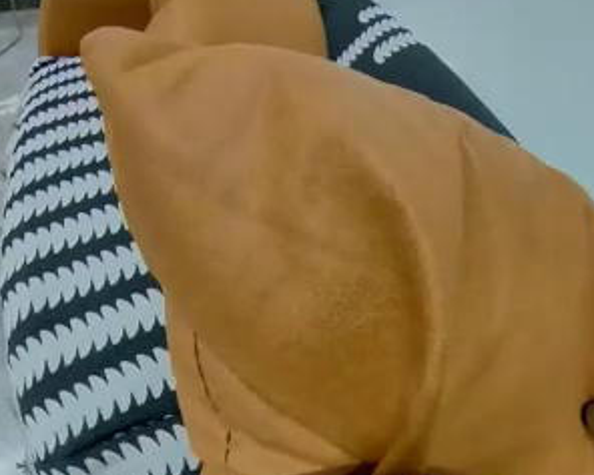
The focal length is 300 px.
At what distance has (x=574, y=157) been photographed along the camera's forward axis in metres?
0.351

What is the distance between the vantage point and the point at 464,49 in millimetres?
502

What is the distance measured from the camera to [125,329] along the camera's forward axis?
0.995 feet

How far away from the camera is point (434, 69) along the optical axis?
52.2 cm

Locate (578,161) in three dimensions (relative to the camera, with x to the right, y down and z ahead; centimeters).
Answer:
(40.8, -14.7, 34.5)

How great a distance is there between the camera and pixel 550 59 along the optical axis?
373 millimetres

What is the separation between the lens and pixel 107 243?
0.365 meters

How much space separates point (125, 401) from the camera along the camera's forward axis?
0.854ft

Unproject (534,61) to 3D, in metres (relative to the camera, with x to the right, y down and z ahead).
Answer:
(0.359, -0.324, 0.395)

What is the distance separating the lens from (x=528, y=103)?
41.0cm

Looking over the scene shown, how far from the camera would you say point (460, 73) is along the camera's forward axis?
1.678ft

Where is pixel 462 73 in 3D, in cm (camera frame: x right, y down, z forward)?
(28.3, -32.7, 50.8)
